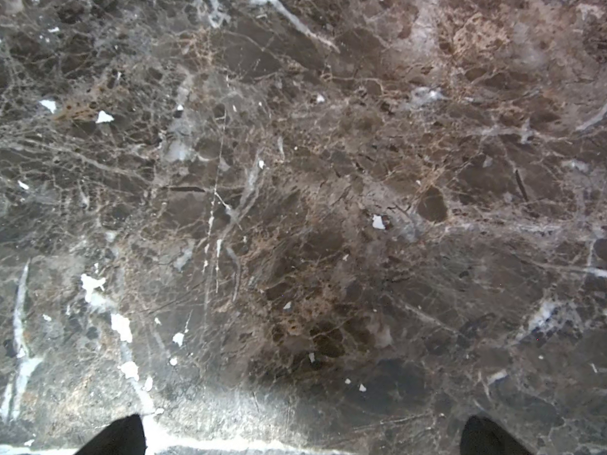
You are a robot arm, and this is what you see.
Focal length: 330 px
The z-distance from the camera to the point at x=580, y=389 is 0.17 metres.
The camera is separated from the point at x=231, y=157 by 0.17 metres.
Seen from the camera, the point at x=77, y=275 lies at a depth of 0.16 metres.
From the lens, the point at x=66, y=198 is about 0.17 metres away.
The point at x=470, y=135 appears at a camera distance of 0.18 metres.
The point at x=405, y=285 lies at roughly 0.17 metres from the camera.
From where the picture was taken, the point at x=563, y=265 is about 0.18 metres away.
